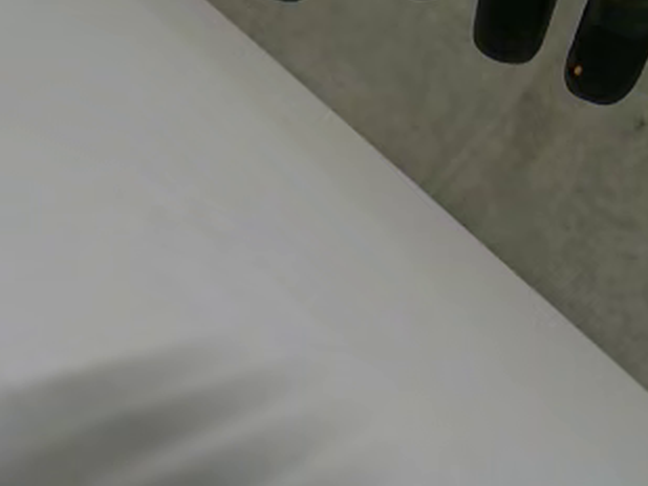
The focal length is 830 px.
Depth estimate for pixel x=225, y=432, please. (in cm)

28.1 cm from the camera.

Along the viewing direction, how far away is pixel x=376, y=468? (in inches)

About 12.6 in.

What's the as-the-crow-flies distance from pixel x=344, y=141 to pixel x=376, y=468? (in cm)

~43.4 cm

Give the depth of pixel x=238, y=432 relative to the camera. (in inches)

Pixel x=238, y=432 sits about 11.2 in away.

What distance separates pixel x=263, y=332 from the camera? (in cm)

35.1 cm or so.

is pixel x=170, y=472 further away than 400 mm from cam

No.

